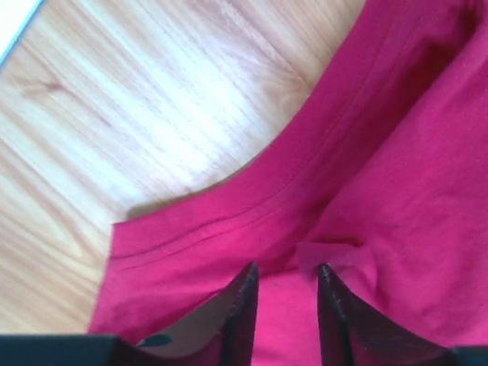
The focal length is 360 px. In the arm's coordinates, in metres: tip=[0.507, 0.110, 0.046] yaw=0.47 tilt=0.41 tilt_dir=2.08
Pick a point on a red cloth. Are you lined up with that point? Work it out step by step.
Red cloth: at (409, 177)
Going straight down, the gripper lands at: (288, 247)
Error right in the picture ≈ 0.049 m
Error up in the picture ≈ 0.038 m
Picture right, in the arm's axes = (cos(yaw), sin(yaw)) = (cos(0.47), sin(0.47)) = (0.892, 0.453)
Picture up, in the arm's axes = (-sin(yaw), cos(yaw)) = (-0.453, 0.892)
Move = error right · picture right + error up · picture up = 0.049 · (0.892, 0.453) + 0.038 · (-0.453, 0.892) = (0.026, 0.056) m
Target = tip + move = (0.507, 0.110) + (0.026, 0.056) = (0.533, 0.166) m
Distance to move = √(0.026² + 0.056²) = 0.062 m
Lined up (within 0.02 m)? 0.062 ≥ 0.02, so no
